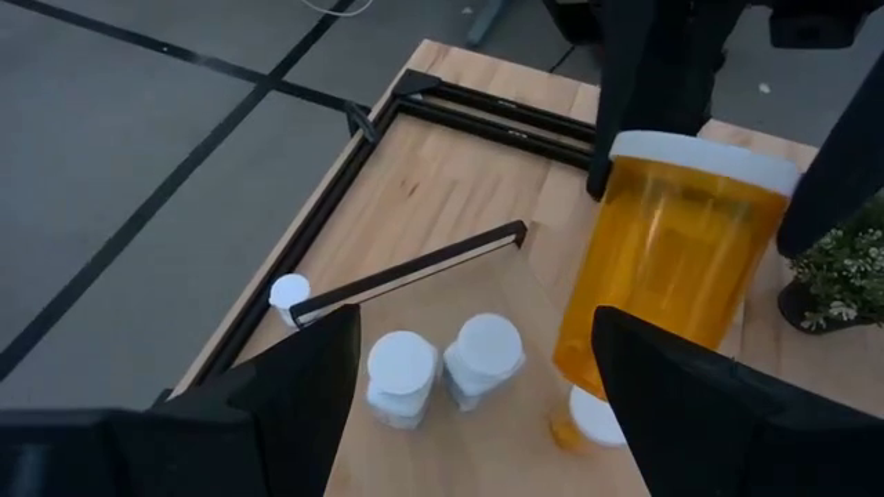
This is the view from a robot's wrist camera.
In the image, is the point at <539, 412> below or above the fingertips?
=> below
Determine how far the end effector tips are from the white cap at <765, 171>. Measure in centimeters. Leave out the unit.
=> 7.1
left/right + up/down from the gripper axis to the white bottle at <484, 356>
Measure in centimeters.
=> right: 1.2 and down: 9.0
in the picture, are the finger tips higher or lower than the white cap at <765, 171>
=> lower
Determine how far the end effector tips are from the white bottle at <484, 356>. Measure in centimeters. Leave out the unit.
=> 15.6
